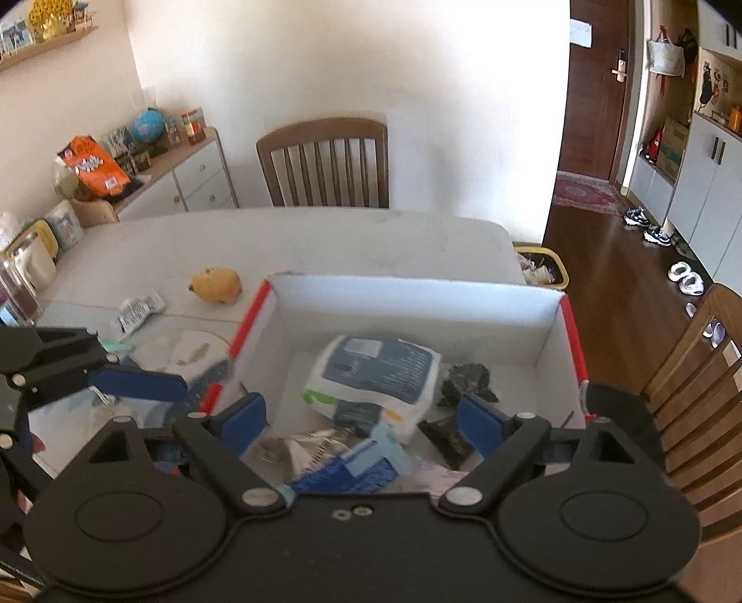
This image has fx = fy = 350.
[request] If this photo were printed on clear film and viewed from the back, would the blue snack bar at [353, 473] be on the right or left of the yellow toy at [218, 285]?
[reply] left
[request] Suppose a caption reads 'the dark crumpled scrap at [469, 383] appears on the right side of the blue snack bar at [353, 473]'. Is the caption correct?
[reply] yes
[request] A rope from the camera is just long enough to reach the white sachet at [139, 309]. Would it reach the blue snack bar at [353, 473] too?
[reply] yes
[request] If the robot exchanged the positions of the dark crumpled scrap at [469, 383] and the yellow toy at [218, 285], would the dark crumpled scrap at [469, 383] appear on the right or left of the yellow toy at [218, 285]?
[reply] left
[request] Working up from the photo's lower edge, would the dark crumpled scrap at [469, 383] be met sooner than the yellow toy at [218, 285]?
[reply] yes
